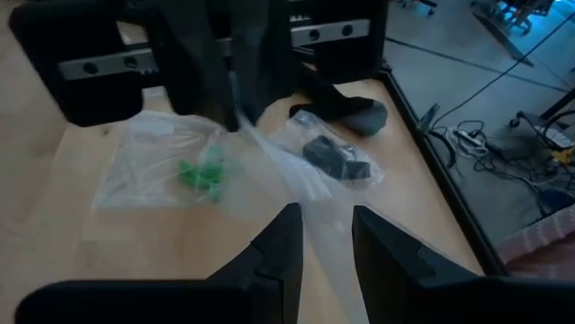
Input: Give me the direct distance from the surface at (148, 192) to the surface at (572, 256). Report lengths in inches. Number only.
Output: 40.7
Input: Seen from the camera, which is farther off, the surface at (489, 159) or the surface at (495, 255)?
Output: surface at (489, 159)
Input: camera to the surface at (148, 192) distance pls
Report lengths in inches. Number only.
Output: 12.4
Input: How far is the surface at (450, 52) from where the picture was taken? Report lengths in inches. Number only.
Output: 122.9
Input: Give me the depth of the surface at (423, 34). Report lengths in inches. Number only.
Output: 126.6
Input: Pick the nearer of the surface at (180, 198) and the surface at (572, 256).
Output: surface at (180, 198)
